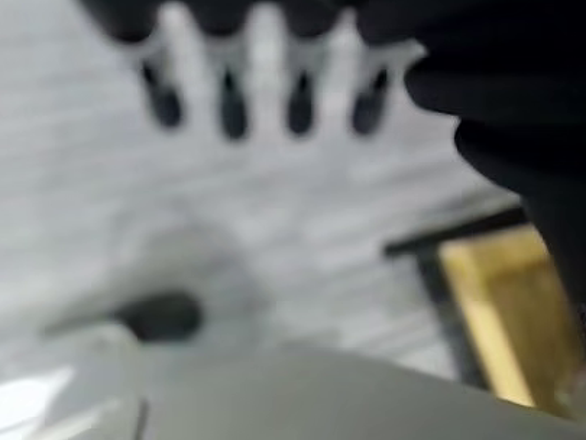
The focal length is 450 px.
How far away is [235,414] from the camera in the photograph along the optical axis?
0.118 meters

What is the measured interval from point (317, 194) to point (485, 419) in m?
0.568

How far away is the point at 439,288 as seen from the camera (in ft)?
2.251

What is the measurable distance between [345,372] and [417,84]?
8.1cm

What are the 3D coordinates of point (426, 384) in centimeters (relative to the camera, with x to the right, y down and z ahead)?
(3.4, 4.2, 11.6)

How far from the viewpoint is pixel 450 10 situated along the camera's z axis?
7.2 cm

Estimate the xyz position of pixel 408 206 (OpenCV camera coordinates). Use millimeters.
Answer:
(180, -22, 707)

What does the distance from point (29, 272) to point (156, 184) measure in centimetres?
18.2

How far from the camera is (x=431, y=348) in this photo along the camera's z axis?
65.9cm

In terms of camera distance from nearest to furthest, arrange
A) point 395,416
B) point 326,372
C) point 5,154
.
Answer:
point 395,416 < point 326,372 < point 5,154

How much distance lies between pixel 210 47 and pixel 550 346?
2.140 feet

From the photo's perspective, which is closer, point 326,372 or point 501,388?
point 326,372

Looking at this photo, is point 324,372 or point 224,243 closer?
point 324,372

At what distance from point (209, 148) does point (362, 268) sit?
0.278 meters

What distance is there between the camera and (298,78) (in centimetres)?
16.0

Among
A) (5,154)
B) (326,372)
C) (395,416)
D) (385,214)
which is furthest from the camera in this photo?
(385,214)

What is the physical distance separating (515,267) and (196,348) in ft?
1.427

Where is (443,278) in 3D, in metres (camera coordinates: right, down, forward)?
(0.228, 0.089, 0.692)

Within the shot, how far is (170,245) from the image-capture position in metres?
0.583

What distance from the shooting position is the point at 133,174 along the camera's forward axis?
0.593 meters

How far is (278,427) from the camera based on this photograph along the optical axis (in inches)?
4.20

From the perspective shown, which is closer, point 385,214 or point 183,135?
point 183,135

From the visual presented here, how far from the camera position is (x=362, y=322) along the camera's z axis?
0.635 metres
